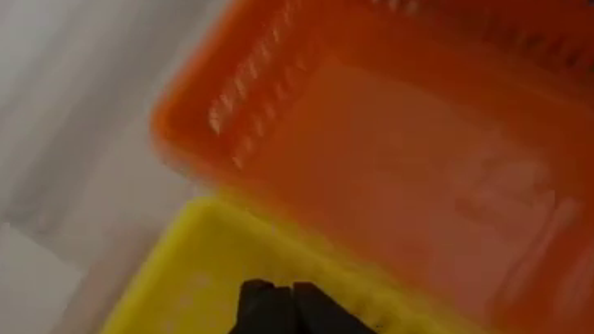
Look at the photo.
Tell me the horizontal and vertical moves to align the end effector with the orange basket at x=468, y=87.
Right: 2.7 inches, then up: 1.4 inches.
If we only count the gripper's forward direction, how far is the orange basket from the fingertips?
About 3.8 inches.
